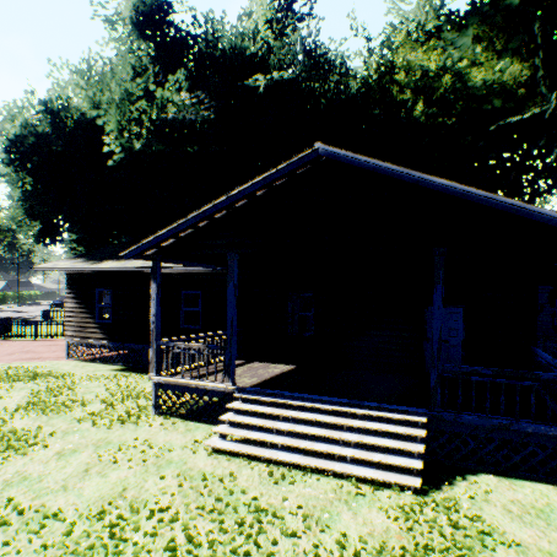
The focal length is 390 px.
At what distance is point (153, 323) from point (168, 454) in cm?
399

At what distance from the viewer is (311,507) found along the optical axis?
241 inches

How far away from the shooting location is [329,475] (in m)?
7.26

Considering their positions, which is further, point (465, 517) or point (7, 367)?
point (7, 367)

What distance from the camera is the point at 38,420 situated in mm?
10402

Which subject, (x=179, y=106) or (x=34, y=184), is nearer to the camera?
(x=179, y=106)

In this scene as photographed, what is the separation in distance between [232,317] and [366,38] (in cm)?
1877

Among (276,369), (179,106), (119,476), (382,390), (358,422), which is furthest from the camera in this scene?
(179,106)

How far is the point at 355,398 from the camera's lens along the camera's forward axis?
927 centimetres

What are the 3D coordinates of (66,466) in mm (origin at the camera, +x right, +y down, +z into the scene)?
(-4122, 3712, 7585)

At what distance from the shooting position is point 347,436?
7.81 meters

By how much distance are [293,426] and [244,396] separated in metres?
1.57

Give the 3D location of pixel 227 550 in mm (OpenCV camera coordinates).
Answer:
(-677, 3664, 5053)

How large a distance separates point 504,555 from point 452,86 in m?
21.8

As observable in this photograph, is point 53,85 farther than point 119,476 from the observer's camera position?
Yes

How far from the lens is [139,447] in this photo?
8.62m

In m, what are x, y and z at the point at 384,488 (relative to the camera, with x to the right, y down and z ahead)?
(1.92, 3.81, 6.75)

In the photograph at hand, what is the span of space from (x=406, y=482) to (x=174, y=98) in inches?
814

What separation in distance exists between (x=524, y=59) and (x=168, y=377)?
19830 mm

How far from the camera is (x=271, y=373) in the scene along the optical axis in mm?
12099

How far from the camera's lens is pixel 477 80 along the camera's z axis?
63.8 feet

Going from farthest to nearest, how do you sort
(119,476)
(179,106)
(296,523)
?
(179,106)
(119,476)
(296,523)

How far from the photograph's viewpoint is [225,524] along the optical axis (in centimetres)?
565
